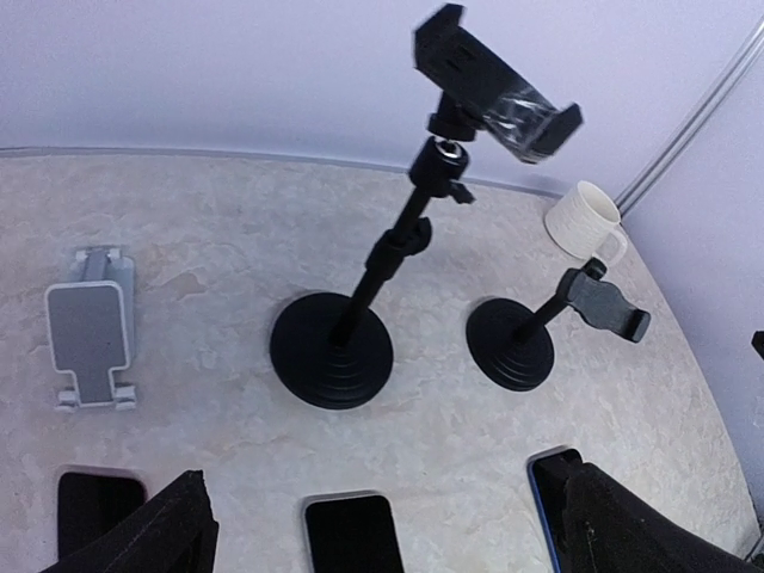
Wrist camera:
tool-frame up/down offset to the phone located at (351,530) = down by 20.3 cm
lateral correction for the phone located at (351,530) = left by 2.5 cm
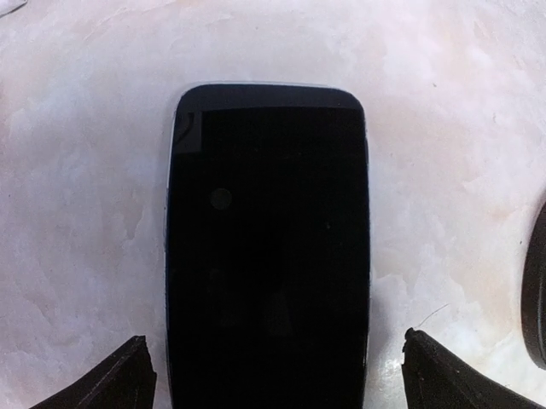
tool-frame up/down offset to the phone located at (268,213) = up by 4.0 cm
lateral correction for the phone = left by 0.3 cm
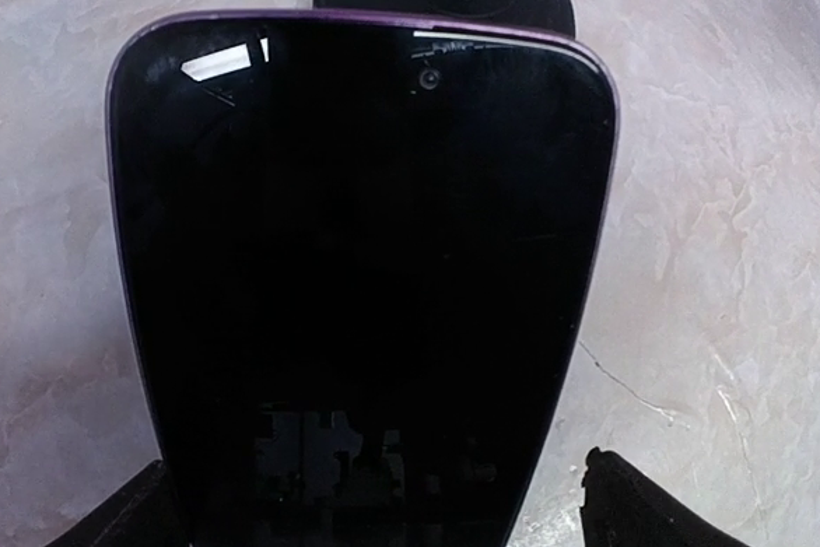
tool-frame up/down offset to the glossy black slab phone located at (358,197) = up by 6.4 cm
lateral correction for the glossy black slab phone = left by 0.4 cm
